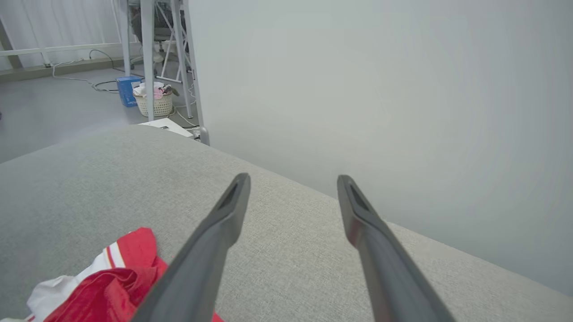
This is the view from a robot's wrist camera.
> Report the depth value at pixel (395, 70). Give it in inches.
16.5
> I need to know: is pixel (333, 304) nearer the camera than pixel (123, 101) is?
Yep.
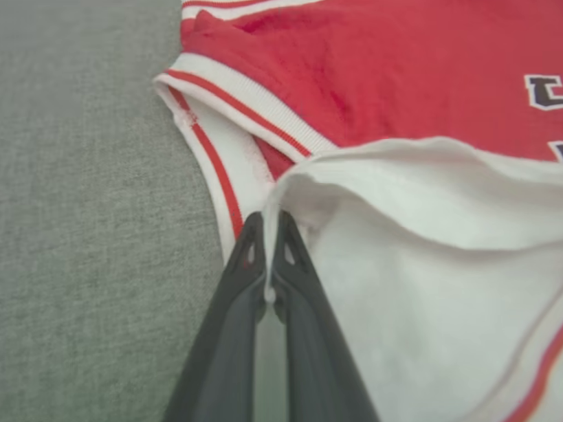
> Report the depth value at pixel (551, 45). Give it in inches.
6.7
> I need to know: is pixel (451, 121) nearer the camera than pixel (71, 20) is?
Yep.
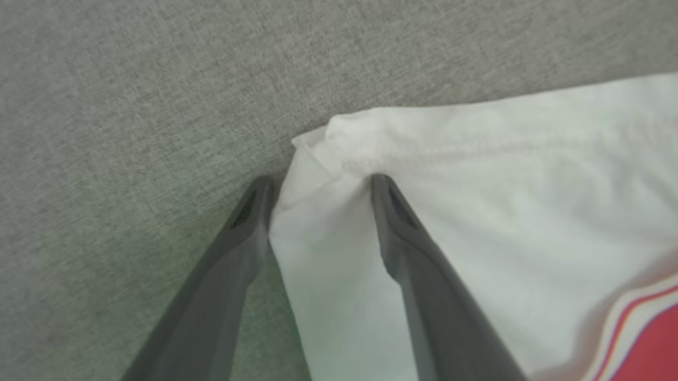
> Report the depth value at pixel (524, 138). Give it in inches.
3.8
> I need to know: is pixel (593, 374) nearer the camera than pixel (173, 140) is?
Nope.
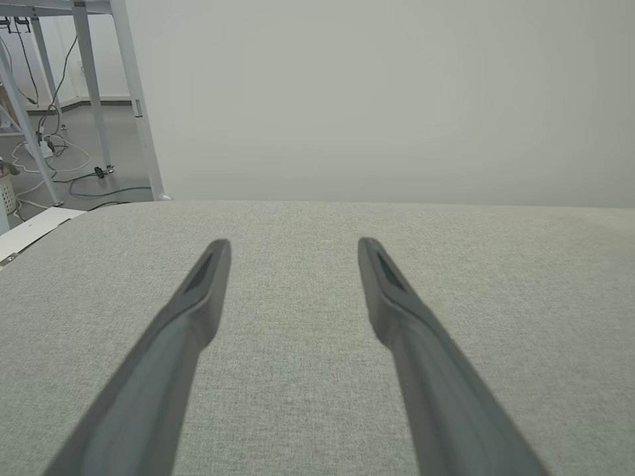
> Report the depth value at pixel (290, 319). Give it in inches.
10.6
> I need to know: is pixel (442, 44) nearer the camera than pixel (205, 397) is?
Nope.
